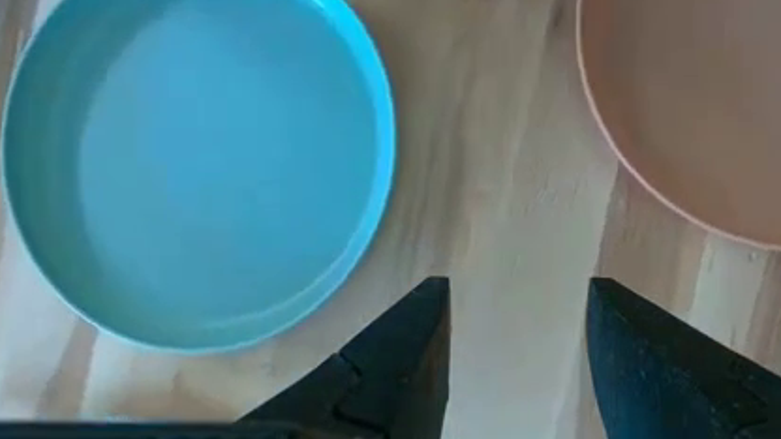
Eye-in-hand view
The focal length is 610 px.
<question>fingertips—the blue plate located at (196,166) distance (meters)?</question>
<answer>0.231 m</answer>
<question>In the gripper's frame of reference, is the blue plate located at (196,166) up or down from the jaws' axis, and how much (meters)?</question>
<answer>down: 0.028 m</answer>
